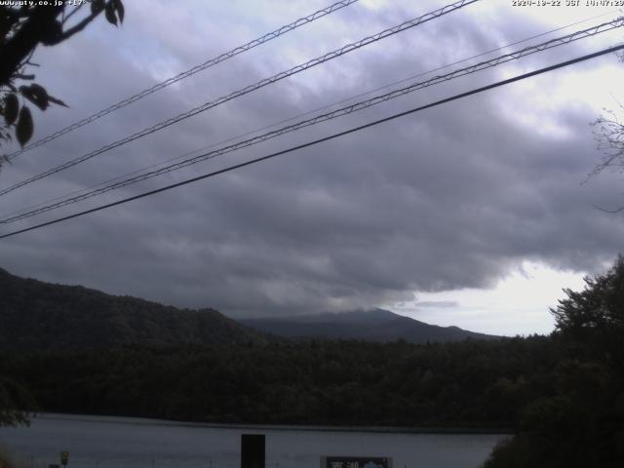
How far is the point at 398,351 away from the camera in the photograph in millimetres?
60375

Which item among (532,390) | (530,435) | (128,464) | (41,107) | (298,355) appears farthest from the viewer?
(298,355)

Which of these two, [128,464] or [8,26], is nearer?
[8,26]

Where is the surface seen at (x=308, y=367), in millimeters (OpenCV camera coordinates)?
(-262, 10213, 59250)

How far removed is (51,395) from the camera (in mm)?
62250

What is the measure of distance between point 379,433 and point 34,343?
144 feet

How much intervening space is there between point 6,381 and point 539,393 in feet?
85.0

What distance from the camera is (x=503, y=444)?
27078 millimetres

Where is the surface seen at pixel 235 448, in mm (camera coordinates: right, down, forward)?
(-3714, 10433, 37469)

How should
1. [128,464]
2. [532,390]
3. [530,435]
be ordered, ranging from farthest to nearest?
[532,390], [128,464], [530,435]

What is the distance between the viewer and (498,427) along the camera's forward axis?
1679 inches

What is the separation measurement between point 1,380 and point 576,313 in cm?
1749

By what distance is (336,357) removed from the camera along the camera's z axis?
6106 centimetres

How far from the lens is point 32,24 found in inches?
142

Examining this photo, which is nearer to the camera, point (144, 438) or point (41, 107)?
point (41, 107)

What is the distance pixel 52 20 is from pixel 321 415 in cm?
5011

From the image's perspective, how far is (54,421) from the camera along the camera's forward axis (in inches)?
2158

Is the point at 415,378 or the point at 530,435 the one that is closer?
the point at 530,435

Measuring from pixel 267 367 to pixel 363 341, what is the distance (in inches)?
576

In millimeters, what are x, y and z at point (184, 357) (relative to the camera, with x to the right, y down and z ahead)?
(-10692, 10364, 64875)

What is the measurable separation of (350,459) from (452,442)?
27011mm

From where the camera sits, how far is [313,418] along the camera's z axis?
5191cm

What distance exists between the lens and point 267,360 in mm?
59812
